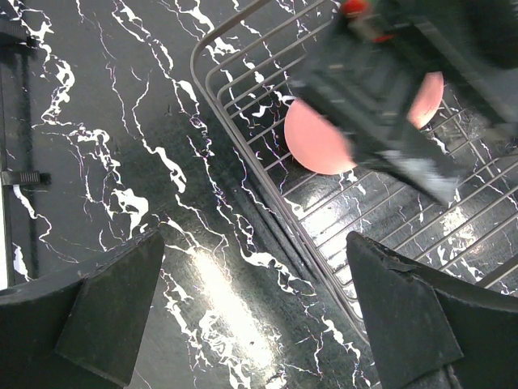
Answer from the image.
fingertips to the dish rack at (466, 239), forward component along the approach axis only? (Unit: millimetres) Reply in plain English.
For the fingertips to be even with the dish rack at (466, 239), the arm must advance 103 mm.
Determine the left-right offset of the dish rack at (466, 239) from the fingertips. (Unit: millimetres) Reply in plain English.
The horizontal offset in the image from the tool tip to the dish rack at (466, 239) is 223 mm to the right.
